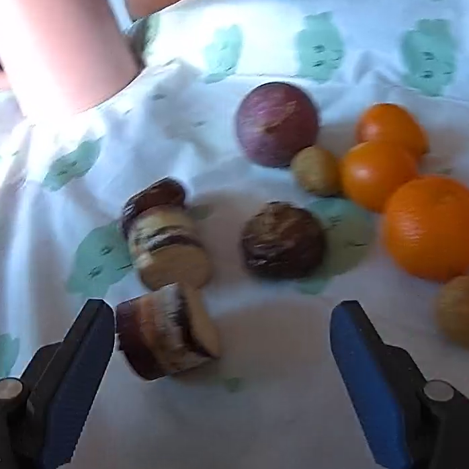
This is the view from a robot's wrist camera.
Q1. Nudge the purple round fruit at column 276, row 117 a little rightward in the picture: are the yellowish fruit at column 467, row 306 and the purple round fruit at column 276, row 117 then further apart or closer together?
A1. closer together

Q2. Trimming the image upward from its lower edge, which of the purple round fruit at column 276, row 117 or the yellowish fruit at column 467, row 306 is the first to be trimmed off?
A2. the yellowish fruit

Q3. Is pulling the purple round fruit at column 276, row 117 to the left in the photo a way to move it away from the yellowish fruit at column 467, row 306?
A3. yes

